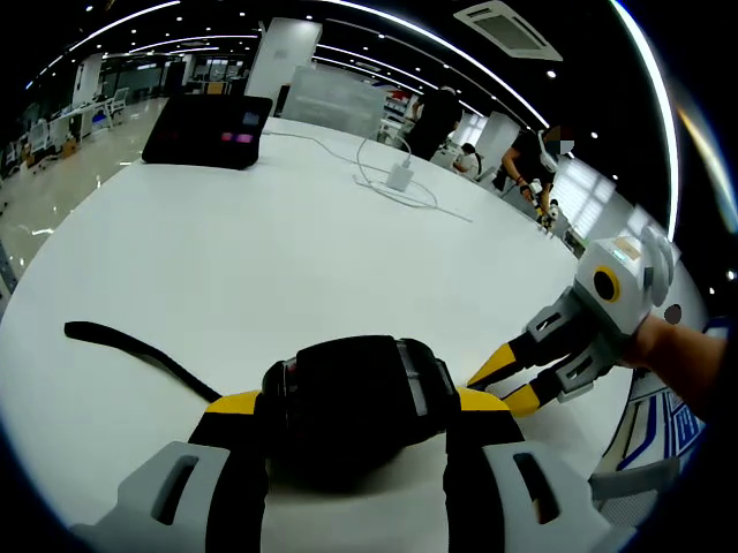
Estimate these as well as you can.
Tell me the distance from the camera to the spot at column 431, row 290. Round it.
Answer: Approximately 0.27 m
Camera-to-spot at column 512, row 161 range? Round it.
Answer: Approximately 1.19 m
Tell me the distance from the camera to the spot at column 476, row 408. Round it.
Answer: Approximately 0.08 m
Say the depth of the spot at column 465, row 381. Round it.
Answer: Approximately 0.19 m
